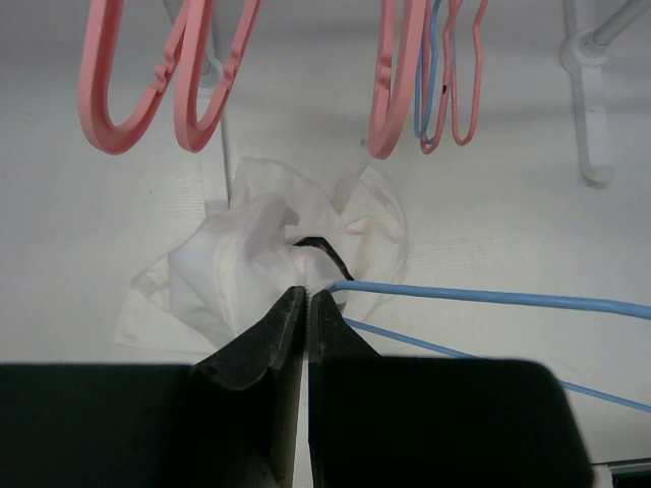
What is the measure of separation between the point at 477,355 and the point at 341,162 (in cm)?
30.8

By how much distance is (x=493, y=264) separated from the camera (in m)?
0.523

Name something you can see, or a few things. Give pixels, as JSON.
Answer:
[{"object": "t-shirt", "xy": [238, 267]}, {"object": "hanger", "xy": [488, 297]}]

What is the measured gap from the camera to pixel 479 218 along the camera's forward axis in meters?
0.529

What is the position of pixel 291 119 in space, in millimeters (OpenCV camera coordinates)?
(-41, -176, 533)

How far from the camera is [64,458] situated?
1.16 inches

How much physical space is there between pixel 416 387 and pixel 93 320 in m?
0.556

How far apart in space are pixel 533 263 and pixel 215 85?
0.476 meters

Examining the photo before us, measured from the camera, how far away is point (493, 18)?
0.558 m

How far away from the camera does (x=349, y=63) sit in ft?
1.784

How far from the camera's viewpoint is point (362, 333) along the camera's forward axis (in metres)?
0.509

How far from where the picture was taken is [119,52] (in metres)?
0.531

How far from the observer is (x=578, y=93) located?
1.778 feet

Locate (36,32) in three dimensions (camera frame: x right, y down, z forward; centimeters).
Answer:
(-38.5, -29.5, 53.0)

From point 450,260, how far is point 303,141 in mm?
250

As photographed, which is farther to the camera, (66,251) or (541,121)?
(541,121)
